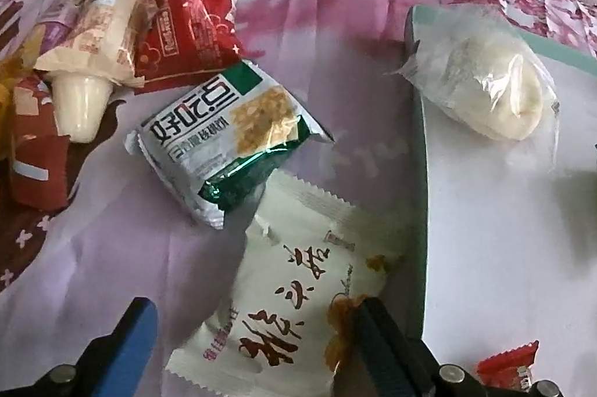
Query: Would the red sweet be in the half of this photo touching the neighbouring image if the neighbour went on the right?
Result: Yes.
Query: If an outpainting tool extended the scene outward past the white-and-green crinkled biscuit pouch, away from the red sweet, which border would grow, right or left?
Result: Left.
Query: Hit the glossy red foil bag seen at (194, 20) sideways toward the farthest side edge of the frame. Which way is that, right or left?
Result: Right.
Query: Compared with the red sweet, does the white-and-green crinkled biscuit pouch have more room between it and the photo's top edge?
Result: No.
